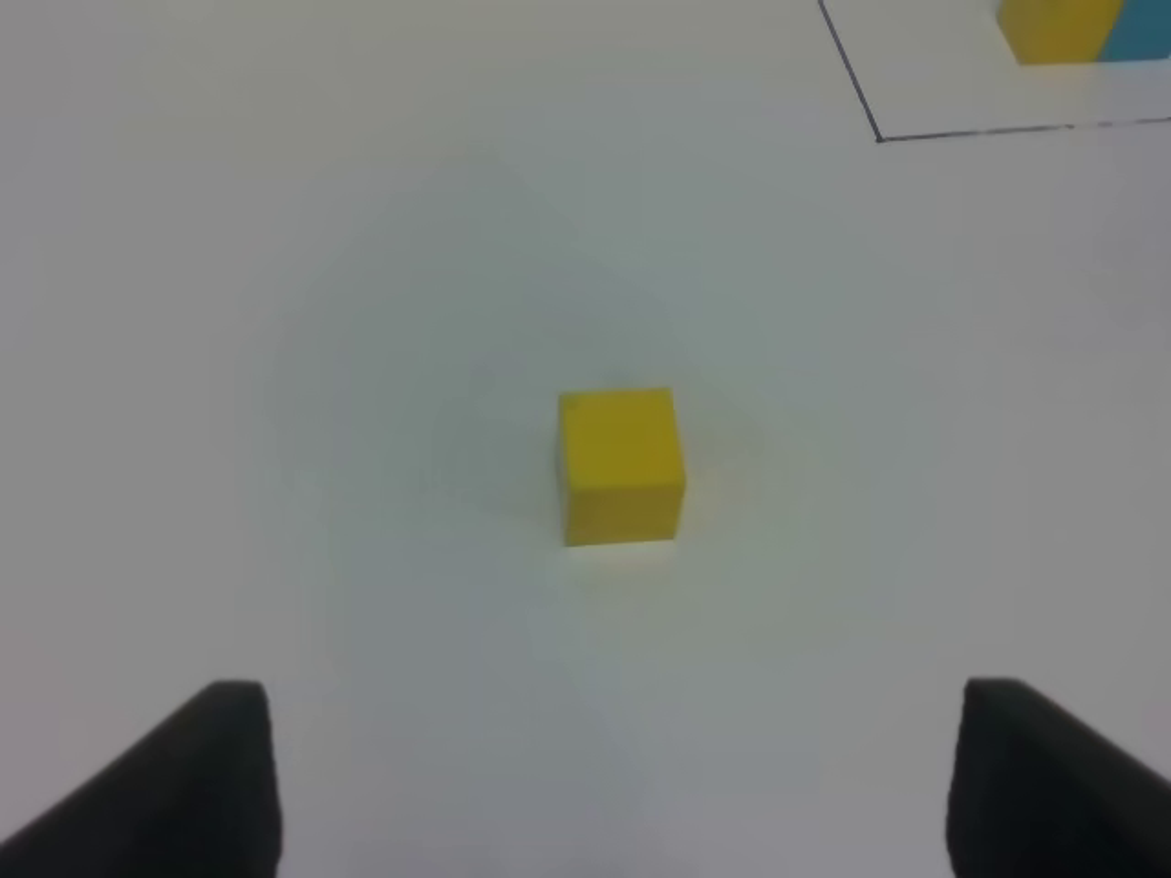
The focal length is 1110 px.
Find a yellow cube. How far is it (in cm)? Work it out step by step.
Location: (621, 467)
Edge pixels: (618, 390), (627, 542)
Apparent span = sqrt((627 - 618)**2 + (542 - 390)**2) = 152 px
Actual span ~ 5.2 cm
Depth = focal length * actual span / apparent span = 1110 * 5.2 / 152 = 38.0 cm
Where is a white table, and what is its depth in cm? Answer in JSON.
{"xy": [275, 275], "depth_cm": 44.6}
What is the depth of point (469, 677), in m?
0.35
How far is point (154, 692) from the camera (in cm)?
34.2
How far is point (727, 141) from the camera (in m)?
0.51
